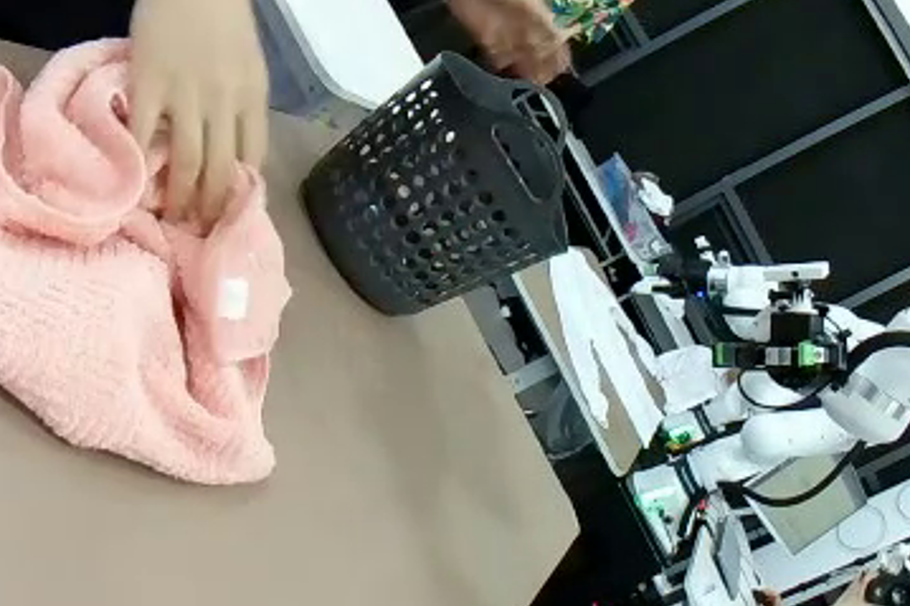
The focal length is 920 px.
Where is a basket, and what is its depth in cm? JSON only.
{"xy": [432, 186], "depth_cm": 83.2}
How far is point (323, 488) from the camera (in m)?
0.682
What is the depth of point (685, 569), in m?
2.113
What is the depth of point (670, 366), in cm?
322.6
